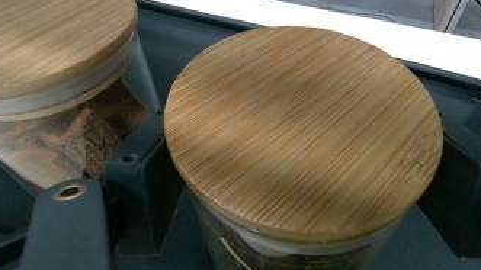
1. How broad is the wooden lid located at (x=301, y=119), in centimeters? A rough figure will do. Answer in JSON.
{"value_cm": 6}
